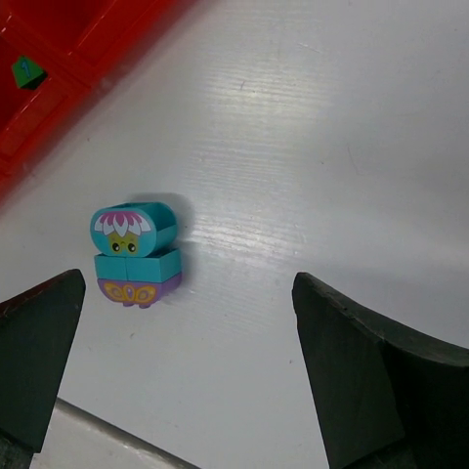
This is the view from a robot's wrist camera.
**Question:** If someone who confuses left with right were asked to point at the object on the right here, which would they point at, the teal brick @ (154, 269) or the green lego @ (30, 75)?
**Answer:** the green lego

**Question:** If a tool sweeps the teal brick @ (154, 269) leftward in the camera image, does the teal brick @ (154, 269) get closer to the green lego @ (30, 75)?
**Answer:** yes

